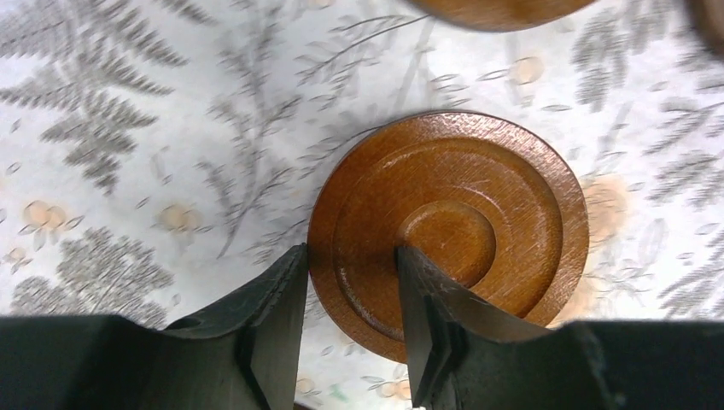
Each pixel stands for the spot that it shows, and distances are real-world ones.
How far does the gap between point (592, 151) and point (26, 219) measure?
0.773 ft

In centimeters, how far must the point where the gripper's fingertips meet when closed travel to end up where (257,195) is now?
4.8

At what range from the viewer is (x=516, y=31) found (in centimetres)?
12.7

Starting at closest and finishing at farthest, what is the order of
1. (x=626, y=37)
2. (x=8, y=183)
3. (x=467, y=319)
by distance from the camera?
(x=467, y=319) < (x=626, y=37) < (x=8, y=183)

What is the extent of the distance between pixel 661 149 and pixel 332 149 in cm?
12.6

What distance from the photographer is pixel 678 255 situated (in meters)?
0.153

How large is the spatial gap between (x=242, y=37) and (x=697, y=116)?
0.555 ft

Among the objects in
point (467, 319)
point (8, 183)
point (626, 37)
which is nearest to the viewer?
point (467, 319)

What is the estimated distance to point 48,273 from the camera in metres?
0.165

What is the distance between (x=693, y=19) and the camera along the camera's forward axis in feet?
0.406

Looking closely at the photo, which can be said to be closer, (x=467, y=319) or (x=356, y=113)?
(x=467, y=319)

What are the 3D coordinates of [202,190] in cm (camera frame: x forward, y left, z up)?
(15.0, 6.6, 0.7)

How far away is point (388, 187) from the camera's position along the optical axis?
13.7 cm

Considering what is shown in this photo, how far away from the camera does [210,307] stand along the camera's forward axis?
0.084 m

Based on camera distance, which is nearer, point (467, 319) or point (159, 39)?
point (467, 319)

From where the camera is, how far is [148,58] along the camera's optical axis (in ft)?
0.440

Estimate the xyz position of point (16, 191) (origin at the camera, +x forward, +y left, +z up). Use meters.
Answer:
(0.153, 0.146, 0.007)

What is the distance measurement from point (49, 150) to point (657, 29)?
233mm

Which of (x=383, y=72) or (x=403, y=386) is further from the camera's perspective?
(x=403, y=386)

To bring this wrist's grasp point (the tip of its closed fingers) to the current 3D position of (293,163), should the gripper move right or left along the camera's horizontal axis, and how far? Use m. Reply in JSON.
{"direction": "left", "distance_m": 0.026}

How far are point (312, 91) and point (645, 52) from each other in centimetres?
12.0

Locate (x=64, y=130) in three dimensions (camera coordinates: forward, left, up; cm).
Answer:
(14.4, 11.9, 3.1)

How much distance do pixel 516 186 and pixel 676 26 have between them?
7.5 cm

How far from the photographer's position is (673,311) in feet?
0.529

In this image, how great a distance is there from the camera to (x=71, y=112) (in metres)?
0.141

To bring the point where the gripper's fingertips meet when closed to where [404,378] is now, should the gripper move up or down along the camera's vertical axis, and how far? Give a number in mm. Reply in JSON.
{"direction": "down", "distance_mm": 64}

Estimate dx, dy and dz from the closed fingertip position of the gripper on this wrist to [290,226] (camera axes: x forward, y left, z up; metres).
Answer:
(0.004, 0.028, 0.011)
